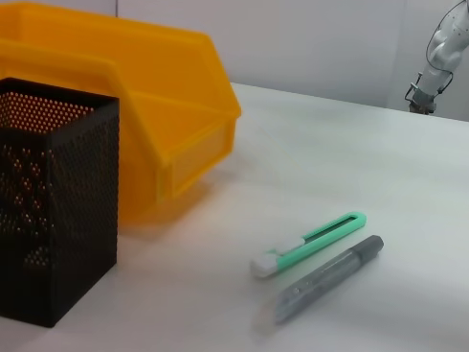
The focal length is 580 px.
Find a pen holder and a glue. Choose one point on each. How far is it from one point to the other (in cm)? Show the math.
Pen holder: pixel (48, 200), depth ≈ 28.3 cm
Glue: pixel (330, 277), depth ≈ 36.8 cm
Difference in the image plane ≈ 15.0 cm
Depth difference = 36.8 − 28.3 = 8.5 cm
Straight-line distance = √(difference in the image plane² + depth difference²) = √(15.0² + 8.5²) = 17.2 cm
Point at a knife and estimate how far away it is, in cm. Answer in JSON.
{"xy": [310, 243], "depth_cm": 40.2}
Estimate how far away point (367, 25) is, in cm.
80.0
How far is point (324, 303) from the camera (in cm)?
35.8
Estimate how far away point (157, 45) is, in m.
0.492
